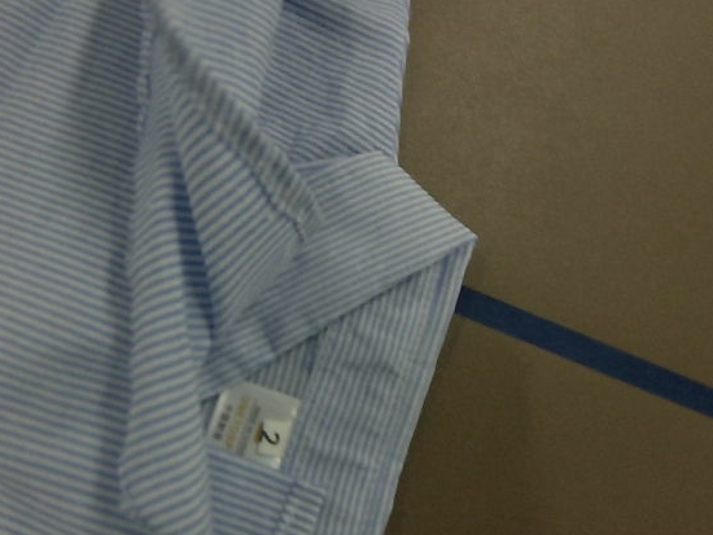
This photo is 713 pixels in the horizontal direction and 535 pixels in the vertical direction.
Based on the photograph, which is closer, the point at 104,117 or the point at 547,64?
the point at 104,117

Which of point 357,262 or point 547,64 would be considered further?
point 547,64

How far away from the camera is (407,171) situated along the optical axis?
0.656 feet

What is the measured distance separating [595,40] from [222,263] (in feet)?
0.531

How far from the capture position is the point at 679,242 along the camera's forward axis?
0.218 metres

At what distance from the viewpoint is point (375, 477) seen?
0.179 metres

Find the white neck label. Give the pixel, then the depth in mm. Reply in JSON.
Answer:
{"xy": [256, 428], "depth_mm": 177}

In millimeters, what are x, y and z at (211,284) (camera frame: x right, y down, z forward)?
(-40, 5, 164)

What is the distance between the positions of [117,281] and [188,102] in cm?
5.5

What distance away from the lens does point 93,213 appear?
17.3 centimetres

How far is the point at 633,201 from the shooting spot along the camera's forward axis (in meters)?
0.216

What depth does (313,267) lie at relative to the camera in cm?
18.2

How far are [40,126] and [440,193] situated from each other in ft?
0.411

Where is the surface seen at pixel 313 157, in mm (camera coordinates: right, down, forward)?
(-14, -35, 190)

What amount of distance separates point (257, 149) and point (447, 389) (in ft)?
0.313

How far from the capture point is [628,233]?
21.4 cm

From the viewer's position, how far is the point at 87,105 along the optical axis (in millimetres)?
178

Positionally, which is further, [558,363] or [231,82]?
[558,363]
